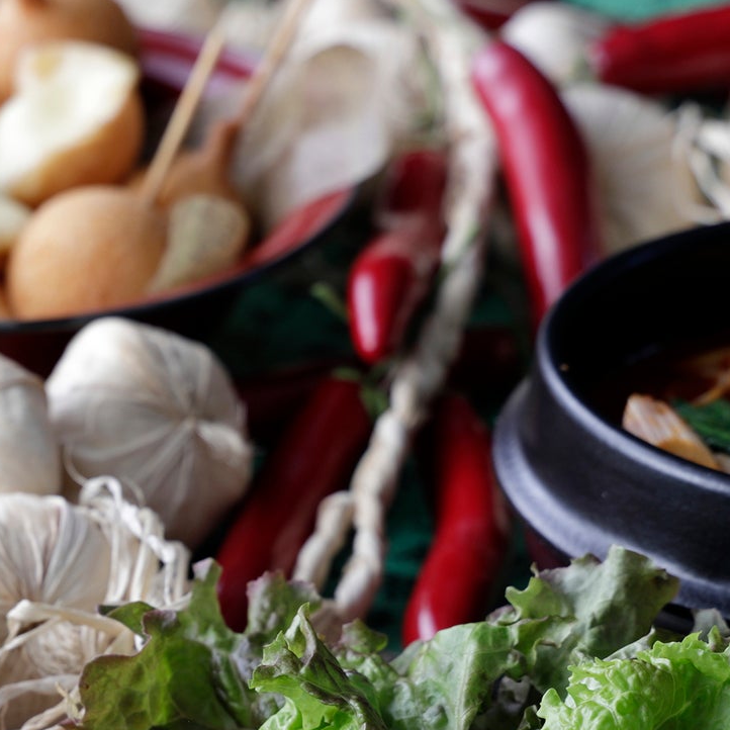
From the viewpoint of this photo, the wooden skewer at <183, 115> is 68.2cm away.
